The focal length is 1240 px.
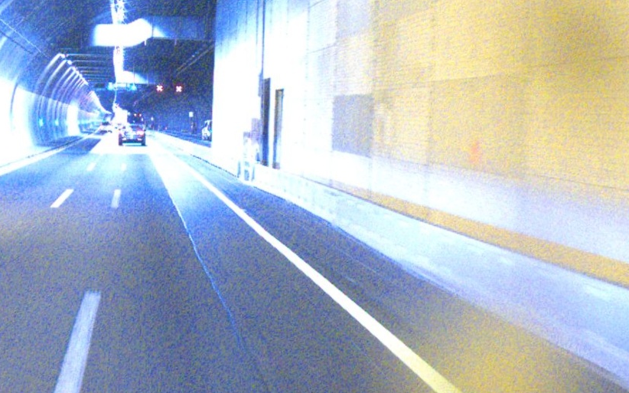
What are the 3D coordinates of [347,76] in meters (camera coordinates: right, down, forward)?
(0.60, -2.14, 23.31)

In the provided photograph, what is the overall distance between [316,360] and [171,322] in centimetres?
192

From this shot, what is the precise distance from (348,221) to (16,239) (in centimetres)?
496

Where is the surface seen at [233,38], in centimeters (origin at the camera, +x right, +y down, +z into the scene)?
(-327, -611, 5007)

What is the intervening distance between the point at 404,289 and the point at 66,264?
12.4ft

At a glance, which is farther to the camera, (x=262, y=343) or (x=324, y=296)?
(x=324, y=296)

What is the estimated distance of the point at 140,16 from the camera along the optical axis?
252 ft

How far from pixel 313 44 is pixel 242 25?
18655 millimetres

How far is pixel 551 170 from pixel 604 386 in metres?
4.46

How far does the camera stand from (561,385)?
7711 millimetres

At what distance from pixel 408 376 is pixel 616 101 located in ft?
11.9

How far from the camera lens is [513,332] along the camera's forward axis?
31.8 feet

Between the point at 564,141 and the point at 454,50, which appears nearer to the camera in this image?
the point at 564,141

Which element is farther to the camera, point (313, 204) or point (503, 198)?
point (313, 204)

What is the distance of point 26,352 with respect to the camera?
825 centimetres

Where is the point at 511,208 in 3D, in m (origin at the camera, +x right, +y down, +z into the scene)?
(2.02, 0.11, 13.14)

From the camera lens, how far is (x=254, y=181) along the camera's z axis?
31329 mm

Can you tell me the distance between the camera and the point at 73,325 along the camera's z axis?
9.31m

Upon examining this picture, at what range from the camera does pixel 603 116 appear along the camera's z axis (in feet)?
35.1

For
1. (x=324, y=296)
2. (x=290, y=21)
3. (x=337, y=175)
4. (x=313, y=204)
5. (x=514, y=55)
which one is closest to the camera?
(x=324, y=296)

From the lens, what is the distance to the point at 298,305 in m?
10.8

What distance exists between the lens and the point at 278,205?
24.3 m

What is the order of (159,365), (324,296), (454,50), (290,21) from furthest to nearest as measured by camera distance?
(290,21) → (454,50) → (324,296) → (159,365)
